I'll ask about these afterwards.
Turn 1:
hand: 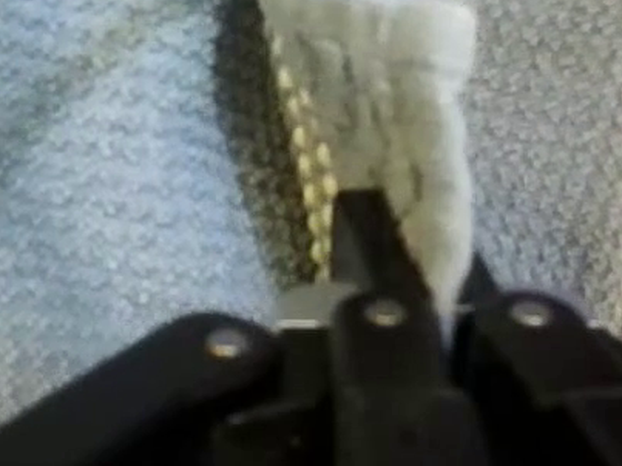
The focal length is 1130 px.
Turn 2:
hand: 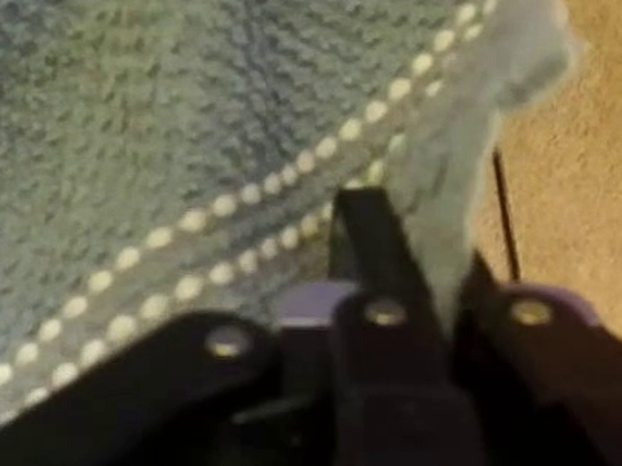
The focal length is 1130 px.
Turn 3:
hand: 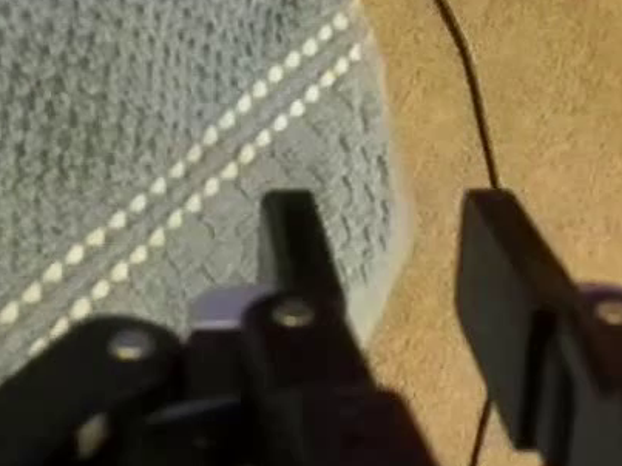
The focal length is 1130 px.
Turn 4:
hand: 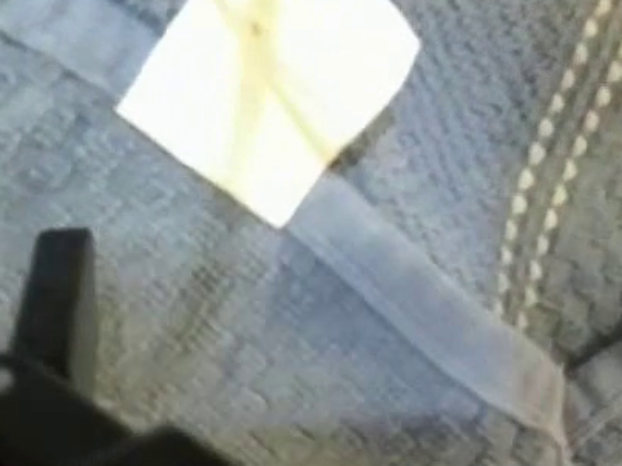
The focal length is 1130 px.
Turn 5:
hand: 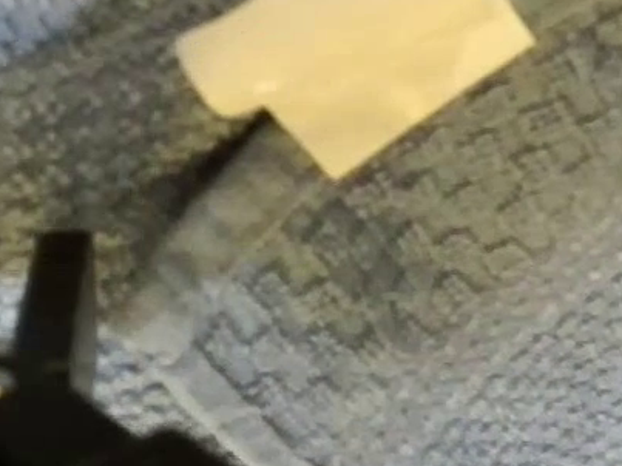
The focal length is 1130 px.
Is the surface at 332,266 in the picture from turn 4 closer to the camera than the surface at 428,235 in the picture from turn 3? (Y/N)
Y.
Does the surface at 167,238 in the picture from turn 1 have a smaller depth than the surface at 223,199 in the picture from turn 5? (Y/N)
N.
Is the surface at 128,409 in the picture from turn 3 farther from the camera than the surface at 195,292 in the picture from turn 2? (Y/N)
N.
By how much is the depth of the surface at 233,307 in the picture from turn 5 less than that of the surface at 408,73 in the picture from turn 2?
1.5 inches.
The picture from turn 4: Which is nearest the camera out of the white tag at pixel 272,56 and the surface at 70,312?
The surface at 70,312.
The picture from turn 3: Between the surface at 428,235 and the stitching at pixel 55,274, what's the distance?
48.2 inches.
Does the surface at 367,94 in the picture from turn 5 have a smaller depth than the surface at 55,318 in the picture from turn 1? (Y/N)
Y.
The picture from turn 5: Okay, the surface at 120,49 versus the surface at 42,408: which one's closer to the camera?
The surface at 42,408.
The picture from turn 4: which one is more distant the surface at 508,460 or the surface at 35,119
The surface at 508,460.
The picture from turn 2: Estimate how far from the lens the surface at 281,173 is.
8.2 inches.
